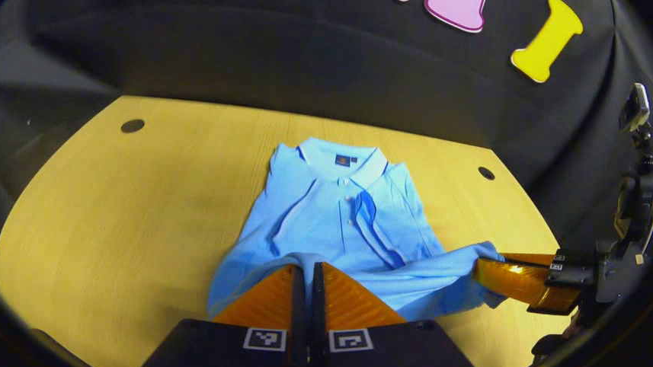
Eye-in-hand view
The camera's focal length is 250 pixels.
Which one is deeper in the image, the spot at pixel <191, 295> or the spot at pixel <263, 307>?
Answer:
the spot at pixel <191, 295>
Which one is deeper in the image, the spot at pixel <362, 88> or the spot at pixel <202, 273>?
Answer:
the spot at pixel <362, 88>
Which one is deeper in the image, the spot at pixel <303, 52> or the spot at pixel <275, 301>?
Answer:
the spot at pixel <303, 52>
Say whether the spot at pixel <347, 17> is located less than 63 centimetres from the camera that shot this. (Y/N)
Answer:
Y
